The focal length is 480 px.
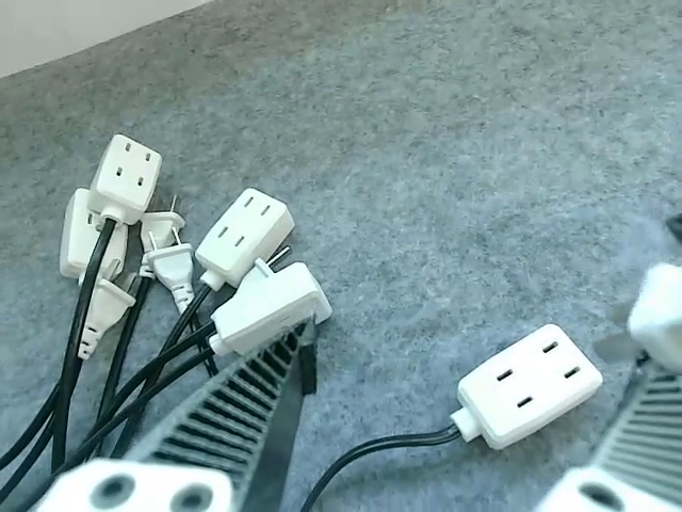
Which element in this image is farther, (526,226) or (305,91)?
(305,91)

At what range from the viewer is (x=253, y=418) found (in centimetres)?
9.7

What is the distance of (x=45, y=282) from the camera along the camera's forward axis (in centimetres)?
31.0

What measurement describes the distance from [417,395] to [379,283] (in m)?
0.07

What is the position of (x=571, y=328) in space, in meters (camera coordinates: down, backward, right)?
(0.034, -0.236, 0.112)

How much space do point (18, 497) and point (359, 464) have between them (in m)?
0.17

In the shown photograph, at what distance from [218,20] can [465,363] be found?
37.6 centimetres

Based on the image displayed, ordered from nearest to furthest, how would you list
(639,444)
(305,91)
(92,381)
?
(639,444) < (92,381) < (305,91)

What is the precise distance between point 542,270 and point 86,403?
0.26 meters

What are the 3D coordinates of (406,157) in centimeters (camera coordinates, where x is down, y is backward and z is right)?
(-6.8, -32.6, 4.3)

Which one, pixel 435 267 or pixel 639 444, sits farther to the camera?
pixel 435 267

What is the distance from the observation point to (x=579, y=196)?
284 millimetres

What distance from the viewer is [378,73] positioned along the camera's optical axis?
14.11 inches

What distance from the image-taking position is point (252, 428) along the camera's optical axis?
95 millimetres

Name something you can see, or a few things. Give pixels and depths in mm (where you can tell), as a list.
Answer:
- flat plug [253, 285]
- small two-prong plug [173, 272]: 276 mm
- cube socket [126, 176]

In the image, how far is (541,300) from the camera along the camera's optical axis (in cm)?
24.8

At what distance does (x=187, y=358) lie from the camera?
261mm

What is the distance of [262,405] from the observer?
0.330 ft
